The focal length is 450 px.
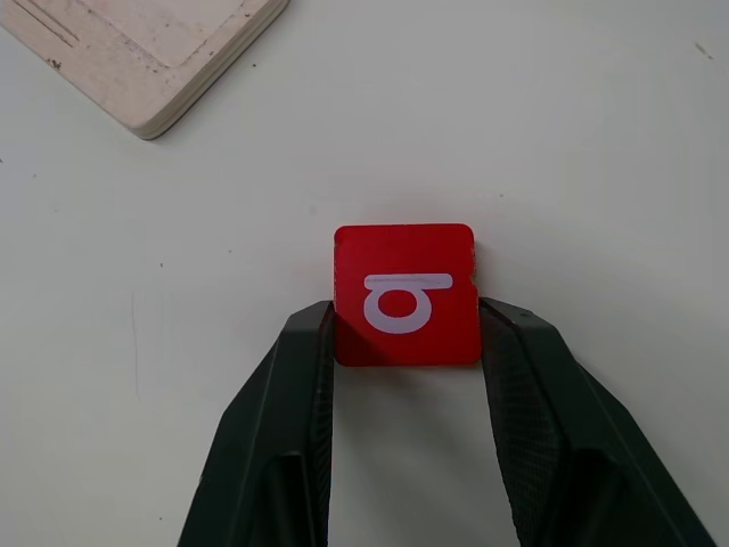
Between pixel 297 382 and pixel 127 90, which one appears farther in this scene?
pixel 127 90

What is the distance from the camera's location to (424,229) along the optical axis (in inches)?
3.93

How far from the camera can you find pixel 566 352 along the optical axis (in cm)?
7.1

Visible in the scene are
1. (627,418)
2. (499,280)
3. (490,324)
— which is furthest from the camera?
(499,280)

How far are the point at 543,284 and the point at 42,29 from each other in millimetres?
165

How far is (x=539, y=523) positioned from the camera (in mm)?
66

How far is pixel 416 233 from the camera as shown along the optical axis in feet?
0.33

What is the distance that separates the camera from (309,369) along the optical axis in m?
0.07

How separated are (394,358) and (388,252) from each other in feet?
0.07

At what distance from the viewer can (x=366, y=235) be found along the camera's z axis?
10.0cm

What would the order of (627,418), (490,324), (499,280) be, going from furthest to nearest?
(499,280) → (490,324) → (627,418)

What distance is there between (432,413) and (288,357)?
0.172 feet

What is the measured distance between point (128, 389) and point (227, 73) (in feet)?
0.31

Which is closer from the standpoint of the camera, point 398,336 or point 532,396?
point 532,396

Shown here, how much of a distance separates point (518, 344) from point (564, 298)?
0.05 m

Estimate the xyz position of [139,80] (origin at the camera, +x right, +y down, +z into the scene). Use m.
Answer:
(-0.063, -0.055, 0.128)

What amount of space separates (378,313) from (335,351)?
12 millimetres

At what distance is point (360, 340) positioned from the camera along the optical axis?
96 millimetres

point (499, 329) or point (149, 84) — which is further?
point (149, 84)

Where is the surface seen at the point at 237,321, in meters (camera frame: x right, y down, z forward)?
(-0.033, 0.014, 0.124)

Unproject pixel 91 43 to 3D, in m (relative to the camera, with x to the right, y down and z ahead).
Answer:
(-0.079, -0.068, 0.131)

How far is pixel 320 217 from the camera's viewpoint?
0.424 feet

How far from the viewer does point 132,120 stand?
0.413ft
